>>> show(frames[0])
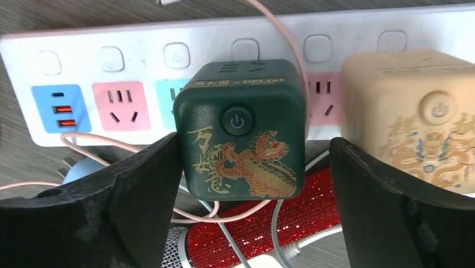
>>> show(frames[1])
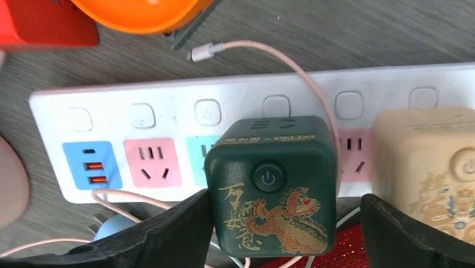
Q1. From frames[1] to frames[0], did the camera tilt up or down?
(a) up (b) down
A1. (b) down

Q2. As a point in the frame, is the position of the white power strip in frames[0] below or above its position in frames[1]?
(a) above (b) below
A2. (a) above

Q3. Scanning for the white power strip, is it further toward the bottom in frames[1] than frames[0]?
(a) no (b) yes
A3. (b) yes

